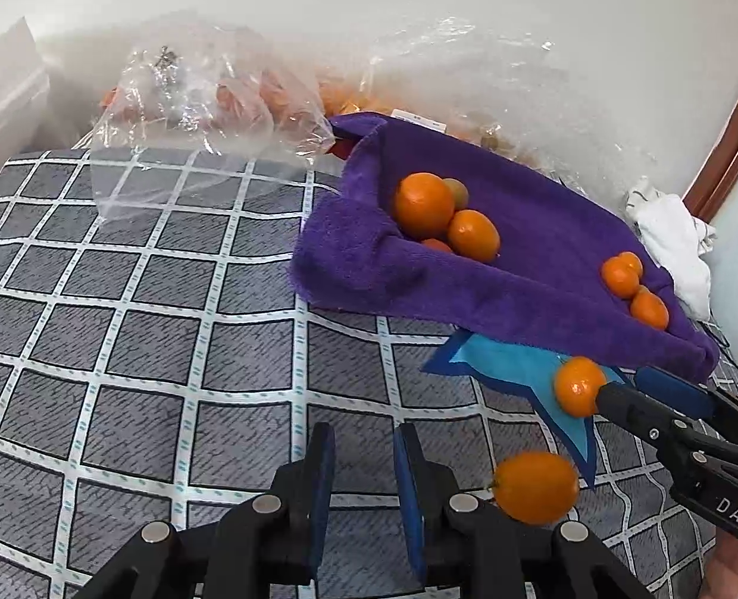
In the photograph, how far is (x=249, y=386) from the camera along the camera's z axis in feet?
0.44

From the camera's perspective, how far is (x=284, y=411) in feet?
0.42

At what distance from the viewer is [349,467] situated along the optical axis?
0.12 m

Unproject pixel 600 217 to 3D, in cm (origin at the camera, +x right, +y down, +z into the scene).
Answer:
(27.0, -10.4, 36.0)

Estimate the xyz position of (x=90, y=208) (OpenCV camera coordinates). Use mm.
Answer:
(-172, -63, 175)

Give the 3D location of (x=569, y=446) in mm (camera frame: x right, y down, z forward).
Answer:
(106, 74, 159)

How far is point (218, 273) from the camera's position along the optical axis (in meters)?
0.17

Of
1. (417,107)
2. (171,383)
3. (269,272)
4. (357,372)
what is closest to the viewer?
(171,383)

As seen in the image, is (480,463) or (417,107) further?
(417,107)

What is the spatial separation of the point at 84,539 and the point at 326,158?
304 millimetres

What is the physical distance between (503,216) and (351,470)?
0.26m

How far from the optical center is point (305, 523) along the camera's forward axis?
67 mm

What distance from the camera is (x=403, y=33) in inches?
12.71

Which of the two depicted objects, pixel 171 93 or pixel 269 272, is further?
pixel 171 93

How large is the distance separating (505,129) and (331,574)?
46.3 cm

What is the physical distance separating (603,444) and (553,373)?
5.4 cm

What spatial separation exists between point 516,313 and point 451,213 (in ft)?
0.24

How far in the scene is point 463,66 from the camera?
35.5 cm

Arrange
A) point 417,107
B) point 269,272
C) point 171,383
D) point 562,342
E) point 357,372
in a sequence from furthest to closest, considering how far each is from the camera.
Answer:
point 417,107, point 562,342, point 269,272, point 357,372, point 171,383

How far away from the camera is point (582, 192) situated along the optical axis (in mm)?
382

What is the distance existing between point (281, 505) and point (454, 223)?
19.1cm

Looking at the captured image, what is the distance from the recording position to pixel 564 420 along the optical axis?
172 mm
